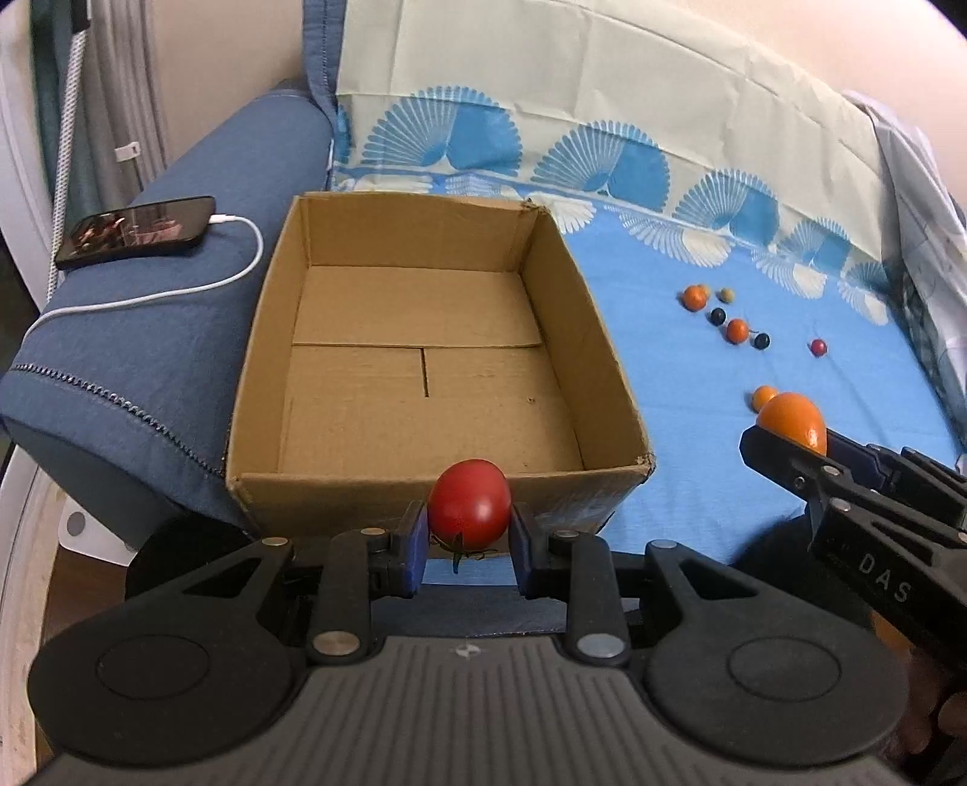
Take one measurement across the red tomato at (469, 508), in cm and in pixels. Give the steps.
Actual size ≈ 3.1 cm
Endpoints: (469, 459), (469, 551)
Size in the image = 551 − 459 = 92 px
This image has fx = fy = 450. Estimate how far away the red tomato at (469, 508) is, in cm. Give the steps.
Depth = focal length × actual size ÷ size in the image = 450 × 3.1 ÷ 92 = 15.2 cm
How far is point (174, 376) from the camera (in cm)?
27.5
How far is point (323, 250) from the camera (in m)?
0.491
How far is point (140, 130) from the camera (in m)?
0.632
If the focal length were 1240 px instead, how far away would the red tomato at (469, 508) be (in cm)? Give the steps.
Depth = focal length × actual size ÷ size in the image = 1240 × 3.1 ÷ 92 = 41.8 cm
